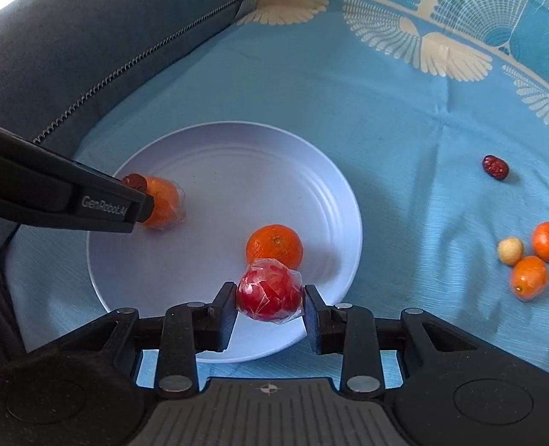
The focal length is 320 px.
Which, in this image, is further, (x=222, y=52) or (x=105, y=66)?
(x=222, y=52)

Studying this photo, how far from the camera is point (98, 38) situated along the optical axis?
25.1cm

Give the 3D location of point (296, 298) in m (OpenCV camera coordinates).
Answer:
(0.009, 0.032, 0.131)

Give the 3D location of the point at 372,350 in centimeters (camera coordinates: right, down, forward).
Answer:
(2.4, 3.1, 7.1)

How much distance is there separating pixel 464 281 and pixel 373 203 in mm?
99

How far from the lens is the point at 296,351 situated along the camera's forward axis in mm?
192

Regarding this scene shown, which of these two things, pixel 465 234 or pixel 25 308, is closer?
pixel 25 308

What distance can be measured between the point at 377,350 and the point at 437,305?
6.43 inches

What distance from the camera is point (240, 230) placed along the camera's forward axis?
0.759 ft

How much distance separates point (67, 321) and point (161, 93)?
0.248 metres

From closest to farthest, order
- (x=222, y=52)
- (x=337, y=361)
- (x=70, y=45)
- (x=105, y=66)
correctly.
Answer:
(x=337, y=361), (x=70, y=45), (x=105, y=66), (x=222, y=52)

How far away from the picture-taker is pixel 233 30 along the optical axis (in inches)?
16.13

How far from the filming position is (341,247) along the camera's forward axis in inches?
8.44

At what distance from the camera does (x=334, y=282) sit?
0.662 feet

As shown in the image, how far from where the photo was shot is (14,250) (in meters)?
0.201

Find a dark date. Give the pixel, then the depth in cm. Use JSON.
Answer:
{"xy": [495, 168], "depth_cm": 26.8}

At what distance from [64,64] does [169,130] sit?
0.430ft

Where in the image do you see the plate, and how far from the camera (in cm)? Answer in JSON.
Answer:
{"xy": [231, 170], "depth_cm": 25.6}

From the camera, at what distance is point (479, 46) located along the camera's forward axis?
15.50 inches
